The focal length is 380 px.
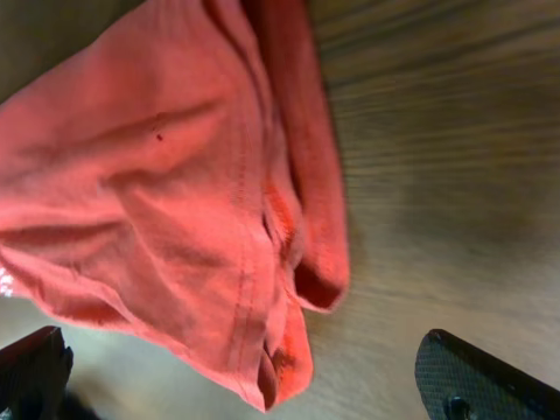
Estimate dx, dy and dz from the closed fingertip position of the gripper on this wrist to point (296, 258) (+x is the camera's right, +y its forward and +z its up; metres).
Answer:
(0.015, 0.046, 0.017)

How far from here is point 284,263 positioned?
0.478 ft

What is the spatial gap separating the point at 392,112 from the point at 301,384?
0.13 meters

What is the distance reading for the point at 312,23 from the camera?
117 millimetres

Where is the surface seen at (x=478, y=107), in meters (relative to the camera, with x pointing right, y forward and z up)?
(0.050, 0.101, 0.026)

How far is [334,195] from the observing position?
13.4cm

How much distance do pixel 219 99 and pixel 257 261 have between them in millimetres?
64

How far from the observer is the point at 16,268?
0.38 m

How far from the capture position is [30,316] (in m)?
0.47

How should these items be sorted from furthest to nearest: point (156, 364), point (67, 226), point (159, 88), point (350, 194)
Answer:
point (156, 364), point (67, 226), point (159, 88), point (350, 194)

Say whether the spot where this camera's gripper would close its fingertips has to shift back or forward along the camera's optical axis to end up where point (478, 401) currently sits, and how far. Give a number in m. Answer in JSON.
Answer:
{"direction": "back", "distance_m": 0.018}

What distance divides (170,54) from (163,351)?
0.21 m

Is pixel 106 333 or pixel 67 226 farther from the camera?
pixel 106 333

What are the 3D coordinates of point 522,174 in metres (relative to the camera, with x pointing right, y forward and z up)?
(0.061, 0.101, 0.009)

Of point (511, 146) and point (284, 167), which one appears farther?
point (284, 167)

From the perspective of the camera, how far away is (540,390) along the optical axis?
0.07 m

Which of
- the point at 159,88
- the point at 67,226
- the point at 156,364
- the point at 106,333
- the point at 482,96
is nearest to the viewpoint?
the point at 482,96

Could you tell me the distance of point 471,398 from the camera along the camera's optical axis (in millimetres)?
79

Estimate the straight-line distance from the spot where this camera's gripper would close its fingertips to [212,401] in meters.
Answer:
0.18

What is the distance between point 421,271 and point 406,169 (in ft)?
0.11

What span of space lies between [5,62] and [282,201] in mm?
248

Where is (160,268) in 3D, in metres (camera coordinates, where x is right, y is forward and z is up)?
(-0.056, 0.172, -0.028)

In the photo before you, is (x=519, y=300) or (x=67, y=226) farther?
(x=67, y=226)

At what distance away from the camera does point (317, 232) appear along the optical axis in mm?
141

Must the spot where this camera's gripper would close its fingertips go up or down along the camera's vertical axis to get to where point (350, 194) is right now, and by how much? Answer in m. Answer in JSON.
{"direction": "up", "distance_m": 0.040}

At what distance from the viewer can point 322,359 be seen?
168 mm

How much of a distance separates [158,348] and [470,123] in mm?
246
